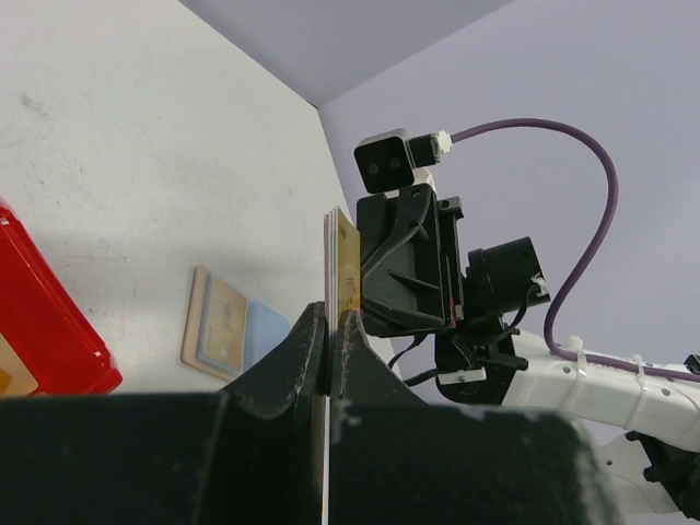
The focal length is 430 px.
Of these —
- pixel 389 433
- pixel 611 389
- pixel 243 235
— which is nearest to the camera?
pixel 389 433

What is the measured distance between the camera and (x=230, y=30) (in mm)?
673

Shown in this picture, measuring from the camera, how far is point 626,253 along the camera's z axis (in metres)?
0.723

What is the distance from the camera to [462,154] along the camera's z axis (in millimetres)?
838

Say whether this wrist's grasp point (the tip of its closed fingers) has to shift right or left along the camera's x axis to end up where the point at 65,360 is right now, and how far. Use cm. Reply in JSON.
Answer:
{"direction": "left", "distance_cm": 16.6}

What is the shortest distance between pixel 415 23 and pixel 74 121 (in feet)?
2.104

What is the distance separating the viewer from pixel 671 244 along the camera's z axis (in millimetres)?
699

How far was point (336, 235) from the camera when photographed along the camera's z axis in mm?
139

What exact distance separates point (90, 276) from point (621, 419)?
17.95 inches

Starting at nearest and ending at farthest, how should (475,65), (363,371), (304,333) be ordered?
(363,371), (304,333), (475,65)

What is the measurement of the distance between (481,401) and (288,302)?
0.280 meters

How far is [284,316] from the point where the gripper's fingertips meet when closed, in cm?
40.2

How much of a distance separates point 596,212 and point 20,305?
80.6 cm

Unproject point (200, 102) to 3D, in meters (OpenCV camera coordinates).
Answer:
(-0.186, -0.208, 0.539)

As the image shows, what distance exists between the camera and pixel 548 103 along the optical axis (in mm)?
777

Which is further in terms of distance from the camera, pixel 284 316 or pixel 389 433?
pixel 284 316

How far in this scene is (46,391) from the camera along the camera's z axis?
262mm

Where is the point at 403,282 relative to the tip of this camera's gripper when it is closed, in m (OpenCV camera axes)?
(0.038, -0.008, 0.104)

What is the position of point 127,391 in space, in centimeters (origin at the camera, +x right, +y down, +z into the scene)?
(-16.4, 9.2, 31.8)

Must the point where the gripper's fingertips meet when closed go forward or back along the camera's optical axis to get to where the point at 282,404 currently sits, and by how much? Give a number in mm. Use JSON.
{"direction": "back", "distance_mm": 80}

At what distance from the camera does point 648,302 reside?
2.331 ft

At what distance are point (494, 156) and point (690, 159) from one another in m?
0.306

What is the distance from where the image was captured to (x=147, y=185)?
40.8 cm

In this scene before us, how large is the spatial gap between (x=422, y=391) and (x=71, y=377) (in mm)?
656

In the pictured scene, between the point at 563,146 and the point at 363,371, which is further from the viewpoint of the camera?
the point at 563,146

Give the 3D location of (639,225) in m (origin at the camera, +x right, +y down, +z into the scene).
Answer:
(0.492, -0.070, 0.717)

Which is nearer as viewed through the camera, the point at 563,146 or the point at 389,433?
the point at 389,433
